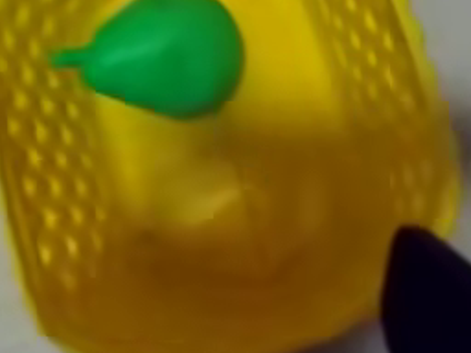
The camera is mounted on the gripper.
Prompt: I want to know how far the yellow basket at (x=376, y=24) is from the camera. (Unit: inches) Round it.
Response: Close to 12 in.

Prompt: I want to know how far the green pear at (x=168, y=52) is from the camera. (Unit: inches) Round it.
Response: Close to 14 in.

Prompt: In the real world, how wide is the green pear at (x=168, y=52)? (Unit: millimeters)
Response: Best guess: 75 mm.

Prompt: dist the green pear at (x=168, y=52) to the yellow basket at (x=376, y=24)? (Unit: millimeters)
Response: Around 100 mm.

